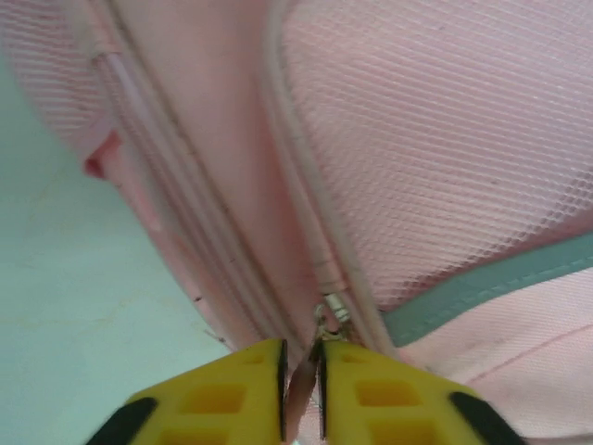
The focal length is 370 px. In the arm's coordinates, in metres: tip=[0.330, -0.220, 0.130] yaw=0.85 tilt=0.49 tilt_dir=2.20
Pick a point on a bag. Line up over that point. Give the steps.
Bag: pixel (334, 184)
Spot straight below the gripper: (280, 291)
Gap right in the picture ≈ 0.007 m
Gap up in the picture ≈ 0.042 m
Picture right, in the arm's axes = (cos(yaw), sin(yaw)) = (cos(0.85), sin(0.85)) = (0.660, 0.751)
Picture up, in the arm's axes = (-sin(yaw), cos(yaw)) = (-0.751, 0.660)
Move = gap right × picture right + gap up × picture up = 0.007 × (0.660, 0.751) + 0.042 × (-0.751, 0.660) = (-0.027, 0.033) m
Goal = tip + move = (0.330, -0.220) + (-0.027, 0.033) = (0.303, -0.187) m
Distance to move = √((-0.027)² + 0.033²) = 0.043 m
Lined up before the move (within 0.02 m)? 0.043 ≥ 0.02, so no
